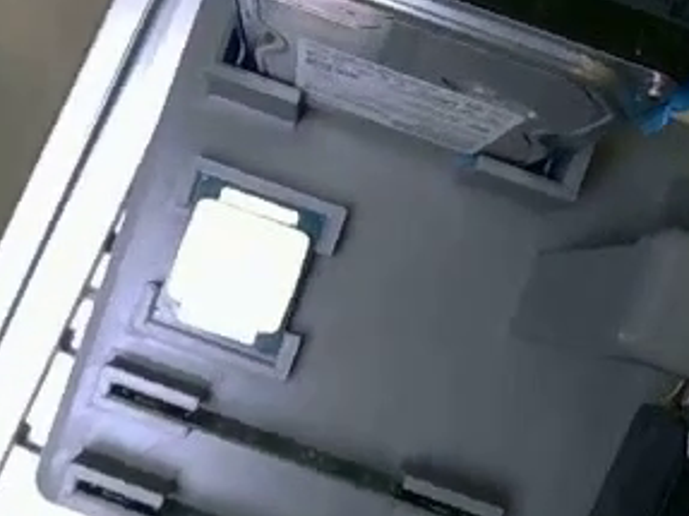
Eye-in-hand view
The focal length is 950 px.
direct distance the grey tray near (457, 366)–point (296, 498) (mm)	74
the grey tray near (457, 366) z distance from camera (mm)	340
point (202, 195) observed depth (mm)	329
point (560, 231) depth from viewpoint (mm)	344
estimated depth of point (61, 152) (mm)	343
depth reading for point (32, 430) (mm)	346
